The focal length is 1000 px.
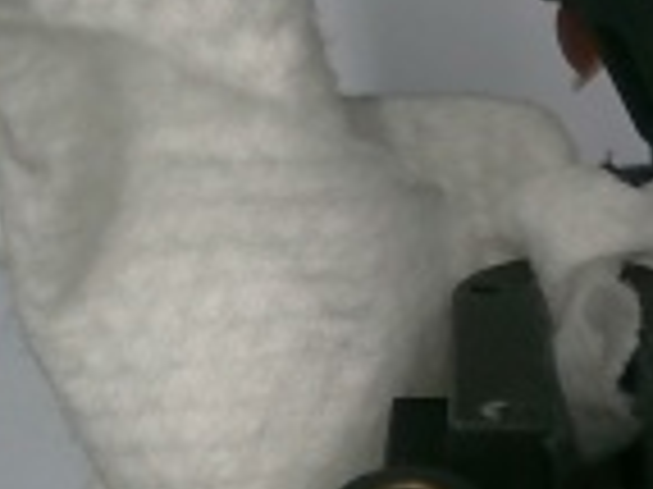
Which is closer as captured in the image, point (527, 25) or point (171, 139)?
point (171, 139)

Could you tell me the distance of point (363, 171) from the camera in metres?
0.107

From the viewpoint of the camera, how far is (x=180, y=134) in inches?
3.98

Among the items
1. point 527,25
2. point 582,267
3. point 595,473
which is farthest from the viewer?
point 527,25

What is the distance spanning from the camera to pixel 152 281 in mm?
99

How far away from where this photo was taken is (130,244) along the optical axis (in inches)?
3.95

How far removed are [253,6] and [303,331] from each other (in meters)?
0.032

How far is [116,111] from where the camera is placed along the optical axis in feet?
0.328

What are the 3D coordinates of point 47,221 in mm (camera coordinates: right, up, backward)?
(-26, 2, -99)

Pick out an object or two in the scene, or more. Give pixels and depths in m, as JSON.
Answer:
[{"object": "white cloth", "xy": [162, 249], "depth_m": 0.099}]

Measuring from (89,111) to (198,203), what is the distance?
1.3 centimetres

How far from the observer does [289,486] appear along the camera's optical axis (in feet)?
0.322

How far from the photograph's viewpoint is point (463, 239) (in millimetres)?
120

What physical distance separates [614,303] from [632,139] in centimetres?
21.6

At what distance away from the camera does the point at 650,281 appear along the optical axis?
0.103 meters

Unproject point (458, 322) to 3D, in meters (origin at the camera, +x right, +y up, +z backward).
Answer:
(0.013, -0.007, -0.093)
